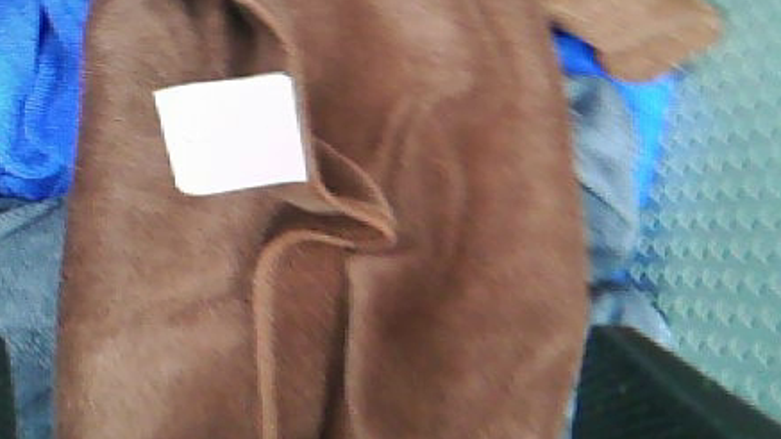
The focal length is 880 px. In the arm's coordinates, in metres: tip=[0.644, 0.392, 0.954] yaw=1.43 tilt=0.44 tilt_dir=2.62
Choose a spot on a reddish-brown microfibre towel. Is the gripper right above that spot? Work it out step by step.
Reddish-brown microfibre towel: pixel (319, 373)
Where the gripper would land: (204, 292)
Gap right in the image ≈ 0.033 m
Gap up in the image ≈ -0.024 m
Image right, in the arm's axes = (cos(yaw), sin(yaw)) = (cos(1.43), sin(1.43)) = (0.140, 0.990)
Image up, in the arm's axes = (-sin(yaw), cos(yaw)) = (-0.990, 0.140)
Move = gap right · image right + gap up · image up = 0.033 · (0.140, 0.990) + (-0.024) · (-0.990, 0.140) = (0.028, 0.029) m
Goal = tip + move = (0.644, 0.392) + (0.028, 0.029) = (0.672, 0.421) m
Distance to move = √(0.028² + 0.029²) = 0.040 m
Lined up (within 0.02 m)? 0.040 ≥ 0.02, so no
